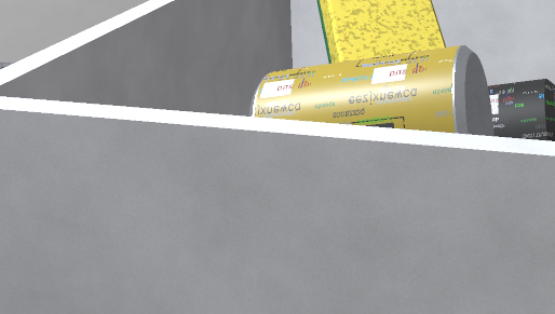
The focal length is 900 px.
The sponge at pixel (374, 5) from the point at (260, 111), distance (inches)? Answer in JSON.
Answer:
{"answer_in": 6.1}
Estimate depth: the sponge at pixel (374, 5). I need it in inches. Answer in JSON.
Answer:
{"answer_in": 22.2}
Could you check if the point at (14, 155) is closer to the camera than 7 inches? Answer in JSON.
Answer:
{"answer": false}
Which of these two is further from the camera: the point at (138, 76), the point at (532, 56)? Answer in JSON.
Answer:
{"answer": "point at (532, 56)"}
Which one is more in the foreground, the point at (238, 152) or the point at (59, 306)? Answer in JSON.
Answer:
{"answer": "point at (238, 152)"}
